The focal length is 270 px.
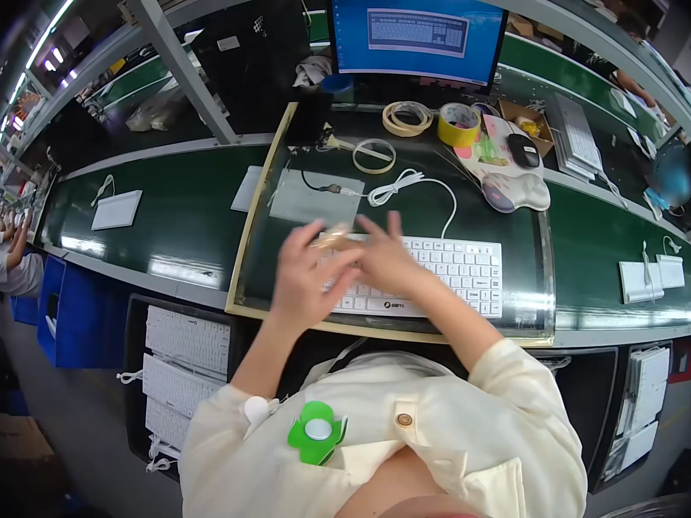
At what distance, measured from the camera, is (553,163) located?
560 mm

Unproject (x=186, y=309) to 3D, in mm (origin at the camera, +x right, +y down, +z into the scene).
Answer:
(-384, 120, 555)

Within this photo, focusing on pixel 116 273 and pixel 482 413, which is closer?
pixel 482 413

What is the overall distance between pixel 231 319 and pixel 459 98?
88.3 cm

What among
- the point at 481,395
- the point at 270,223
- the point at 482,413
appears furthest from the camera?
the point at 270,223

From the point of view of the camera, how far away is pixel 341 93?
554 millimetres

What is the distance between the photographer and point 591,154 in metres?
0.465

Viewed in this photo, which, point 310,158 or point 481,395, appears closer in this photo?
point 481,395

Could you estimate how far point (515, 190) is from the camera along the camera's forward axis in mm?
418

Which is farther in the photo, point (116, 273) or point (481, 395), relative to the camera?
point (116, 273)

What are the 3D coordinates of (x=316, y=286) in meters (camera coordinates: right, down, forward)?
(-0.033, 0.030, 0.298)

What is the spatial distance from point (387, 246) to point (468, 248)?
14.7 cm

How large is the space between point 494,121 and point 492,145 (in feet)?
0.288

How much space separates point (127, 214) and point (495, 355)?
3.272 feet

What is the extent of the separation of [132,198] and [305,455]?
35.52 inches

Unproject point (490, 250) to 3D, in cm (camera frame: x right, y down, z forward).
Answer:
(23.8, -1.5, 39.3)

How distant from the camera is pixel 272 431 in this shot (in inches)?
8.73

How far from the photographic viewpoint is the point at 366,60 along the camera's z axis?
1.817ft

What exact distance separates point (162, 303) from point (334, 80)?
0.720 m

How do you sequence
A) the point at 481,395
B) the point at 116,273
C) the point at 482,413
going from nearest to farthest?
1. the point at 482,413
2. the point at 481,395
3. the point at 116,273

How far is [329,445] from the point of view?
0.195 metres

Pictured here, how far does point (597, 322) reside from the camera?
1.424 ft

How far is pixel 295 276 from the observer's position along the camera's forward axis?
0.982 ft
